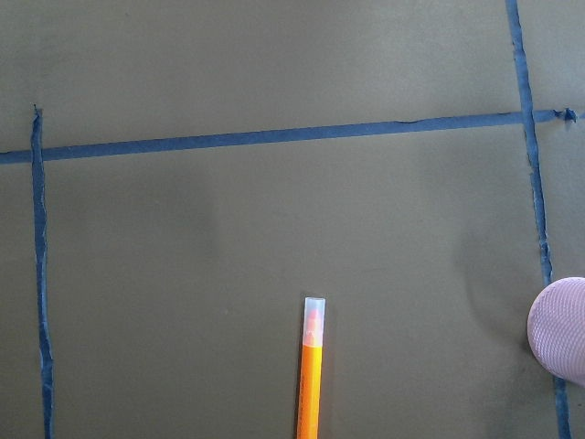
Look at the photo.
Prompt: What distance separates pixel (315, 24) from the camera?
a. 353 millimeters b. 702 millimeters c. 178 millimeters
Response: a. 353 millimeters

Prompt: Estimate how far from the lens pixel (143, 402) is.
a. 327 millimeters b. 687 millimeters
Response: a. 327 millimeters

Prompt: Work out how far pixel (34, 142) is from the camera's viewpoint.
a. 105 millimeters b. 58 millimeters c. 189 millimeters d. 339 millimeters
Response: d. 339 millimeters

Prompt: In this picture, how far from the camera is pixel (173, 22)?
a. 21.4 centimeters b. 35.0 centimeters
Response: b. 35.0 centimeters

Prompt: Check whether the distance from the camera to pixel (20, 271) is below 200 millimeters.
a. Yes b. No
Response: b. No

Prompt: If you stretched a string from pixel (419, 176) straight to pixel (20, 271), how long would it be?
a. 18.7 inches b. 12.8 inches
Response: b. 12.8 inches

